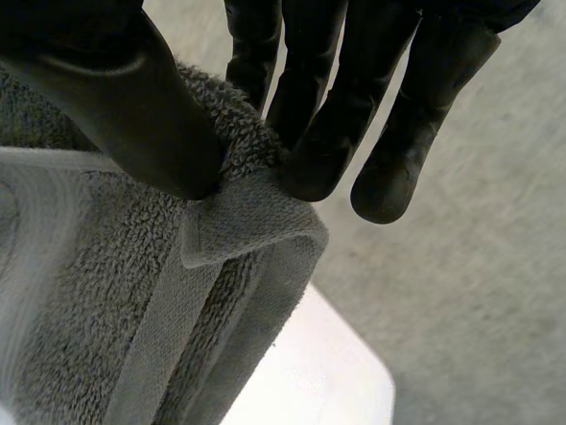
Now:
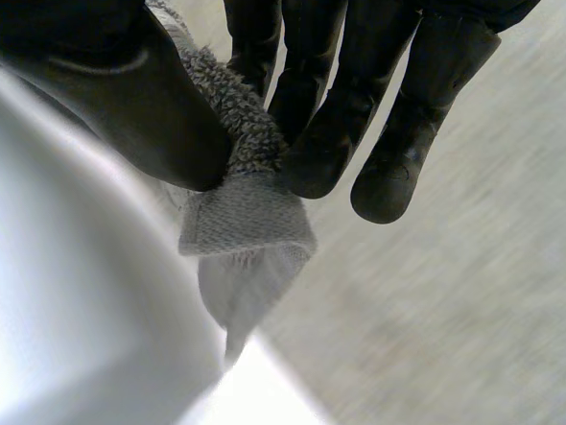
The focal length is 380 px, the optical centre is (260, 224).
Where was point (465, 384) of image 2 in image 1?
[421, 268]
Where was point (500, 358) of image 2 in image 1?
[446, 248]
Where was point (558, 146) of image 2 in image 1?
[494, 85]
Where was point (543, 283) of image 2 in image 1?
[478, 192]
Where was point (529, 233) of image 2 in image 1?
[469, 155]
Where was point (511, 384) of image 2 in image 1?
[453, 266]
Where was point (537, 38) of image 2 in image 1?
out of view
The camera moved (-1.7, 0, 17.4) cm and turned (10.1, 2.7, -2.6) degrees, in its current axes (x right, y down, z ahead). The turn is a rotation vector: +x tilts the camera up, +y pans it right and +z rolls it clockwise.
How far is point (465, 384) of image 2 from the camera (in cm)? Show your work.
Same point in image 1: (421, 268)
Lens distortion: small
Corrected for the turn = (421, 268) rotated by (-10.1, -2.7, 2.6) degrees = (402, 344)
Disparity in x = 402 - 465 = -63 px
Pixels from centre = 402 - 260 = 142 px
Depth = (focal length × move right - pixels from centre × move ahead) / disparity = (380 × (-1.7) - 142 × 17.4) / (-63) = (-646 - 2470.8) / (-63) = -3116.8 / (-63) = 49.5 cm
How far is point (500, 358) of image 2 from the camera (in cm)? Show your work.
Same point in image 1: (446, 248)
Lens distortion: small
Corrected for the turn = (446, 248) rotated by (-10.1, -2.7, 2.6) degrees = (426, 324)
Disparity in x = 426 - 500 = -74 px
Pixels from centre = 426 - 260 = 166 px
Depth = (focal length × move right - pixels from centre × move ahead) / disparity = (380 × (-1.7) - 166 × 17.4) / (-74) = (-646 - 2888.4) / (-74) = -3534.4 / (-74) = 47.8 cm
